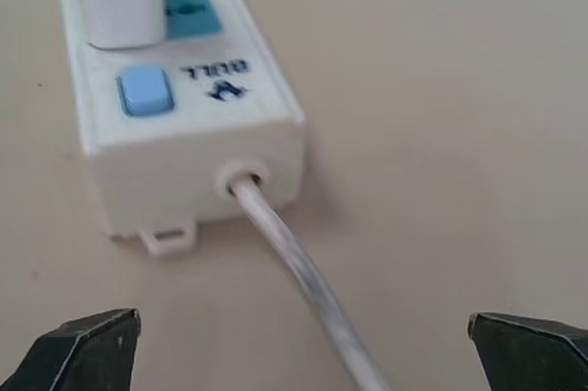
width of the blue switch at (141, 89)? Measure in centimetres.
1.3 centimetres
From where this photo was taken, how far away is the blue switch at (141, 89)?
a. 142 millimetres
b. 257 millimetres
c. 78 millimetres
a. 142 millimetres
